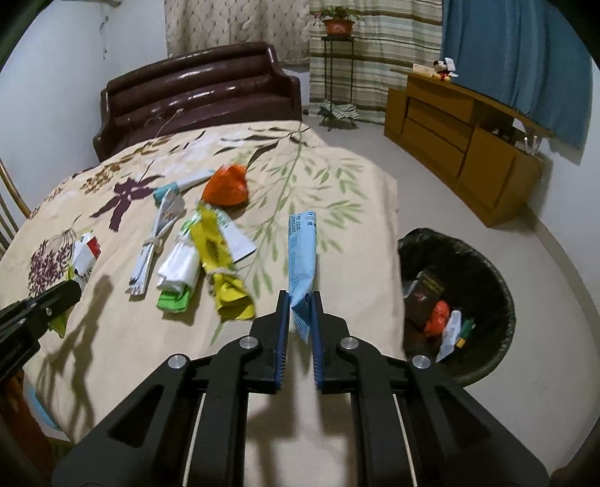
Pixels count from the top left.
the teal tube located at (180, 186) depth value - 244 millimeters
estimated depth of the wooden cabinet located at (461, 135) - 1030 millimeters
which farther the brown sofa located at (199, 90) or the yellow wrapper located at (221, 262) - The brown sofa
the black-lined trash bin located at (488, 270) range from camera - 278 millimeters
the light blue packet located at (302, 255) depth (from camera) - 132 millimeters
